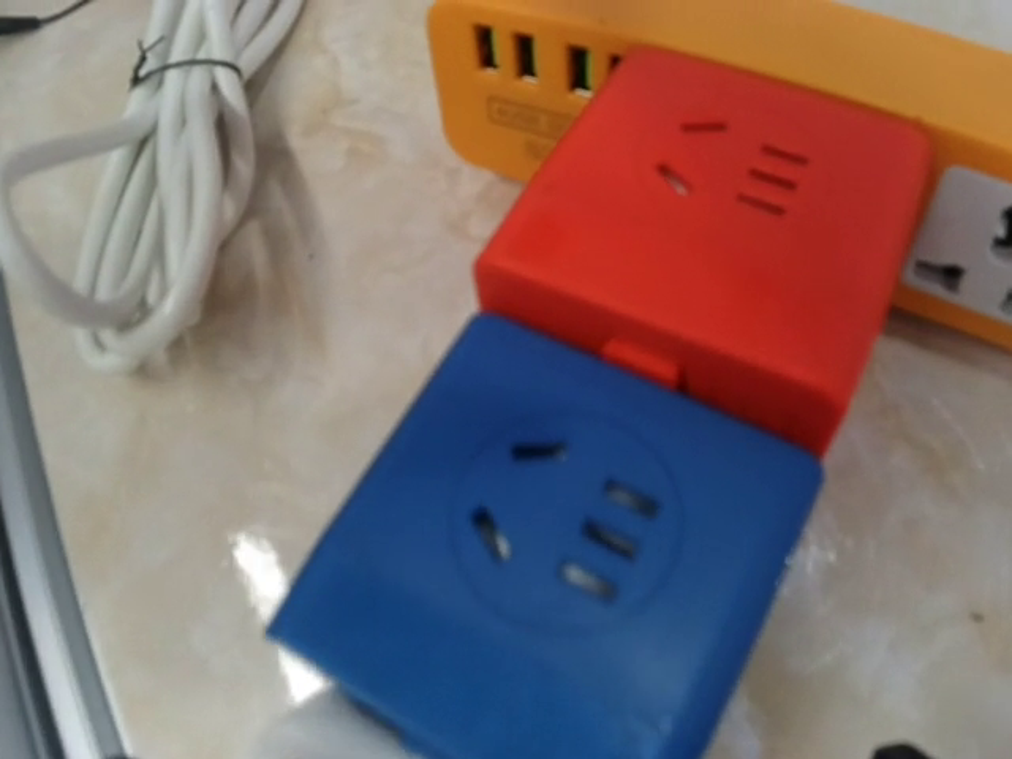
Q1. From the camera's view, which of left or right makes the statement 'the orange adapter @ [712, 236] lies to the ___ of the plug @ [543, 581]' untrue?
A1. left

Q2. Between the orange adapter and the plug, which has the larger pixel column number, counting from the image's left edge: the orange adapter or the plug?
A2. the orange adapter

